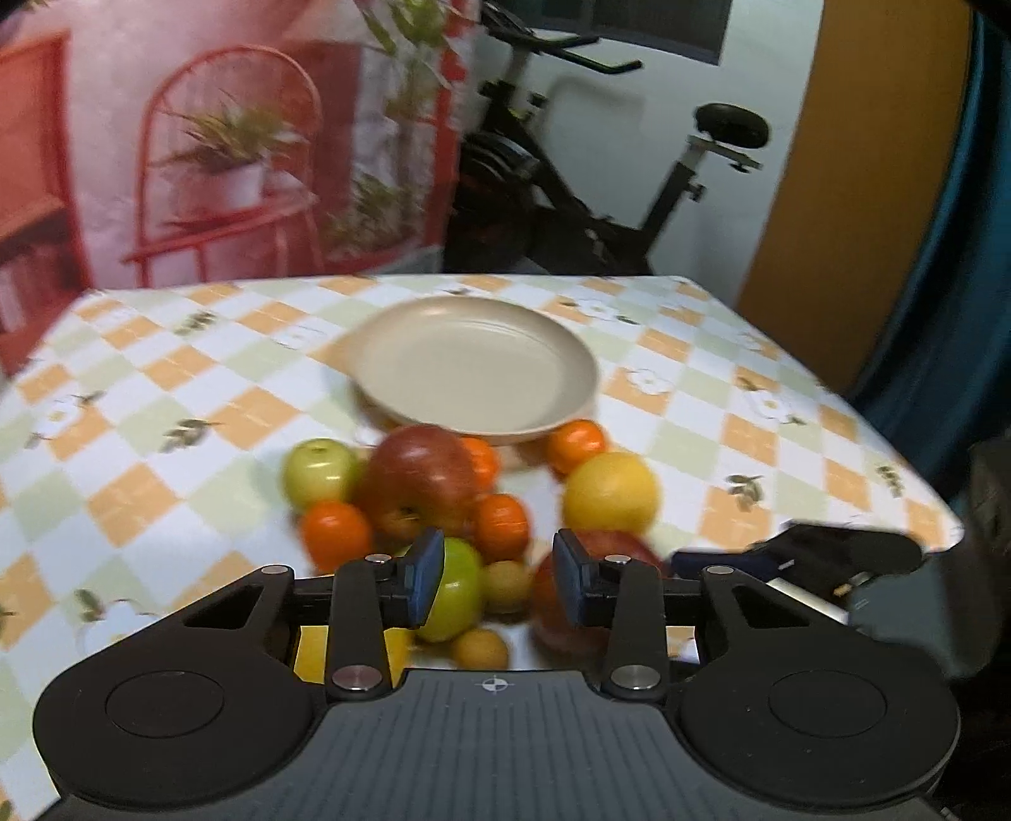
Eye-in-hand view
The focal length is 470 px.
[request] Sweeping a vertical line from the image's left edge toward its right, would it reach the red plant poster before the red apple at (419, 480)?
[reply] Yes.
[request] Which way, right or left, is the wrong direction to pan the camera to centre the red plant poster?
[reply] Right.
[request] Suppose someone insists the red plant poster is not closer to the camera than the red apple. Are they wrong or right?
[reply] Right.
